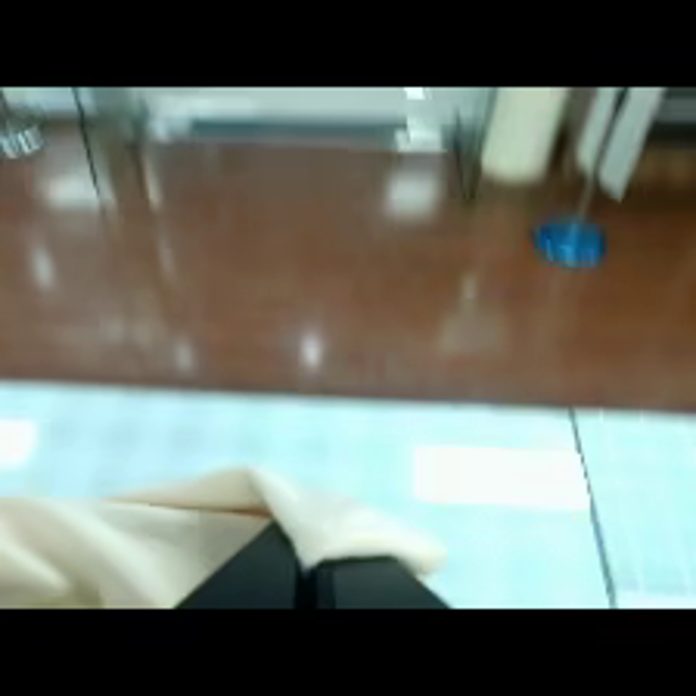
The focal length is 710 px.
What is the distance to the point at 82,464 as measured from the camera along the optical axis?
65.1 centimetres

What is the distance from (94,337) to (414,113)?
61.0cm

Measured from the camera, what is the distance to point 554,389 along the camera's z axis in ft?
2.361

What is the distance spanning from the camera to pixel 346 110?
3.540 ft

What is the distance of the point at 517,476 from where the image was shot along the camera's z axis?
641 mm

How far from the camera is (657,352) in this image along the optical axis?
0.758 metres

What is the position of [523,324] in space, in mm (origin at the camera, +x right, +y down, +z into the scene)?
(245, -69, 787)

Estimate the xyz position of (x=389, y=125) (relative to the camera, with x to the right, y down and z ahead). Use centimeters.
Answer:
(13.4, -39.8, 108.7)

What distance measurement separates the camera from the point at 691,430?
679 mm

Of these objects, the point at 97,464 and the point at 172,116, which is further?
the point at 172,116

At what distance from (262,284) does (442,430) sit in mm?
289

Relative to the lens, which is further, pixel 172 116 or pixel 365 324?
pixel 172 116

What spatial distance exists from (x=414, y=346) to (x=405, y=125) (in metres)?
0.480

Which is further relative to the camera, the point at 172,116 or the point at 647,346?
the point at 172,116

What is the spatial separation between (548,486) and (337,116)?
696 millimetres

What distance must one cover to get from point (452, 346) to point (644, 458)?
21.7cm

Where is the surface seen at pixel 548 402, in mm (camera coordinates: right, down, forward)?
(244, 16, 707)

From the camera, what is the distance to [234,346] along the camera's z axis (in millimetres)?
764

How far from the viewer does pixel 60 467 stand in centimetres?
64.8

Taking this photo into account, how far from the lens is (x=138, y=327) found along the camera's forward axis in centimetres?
78.6

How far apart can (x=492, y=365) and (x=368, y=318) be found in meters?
0.145
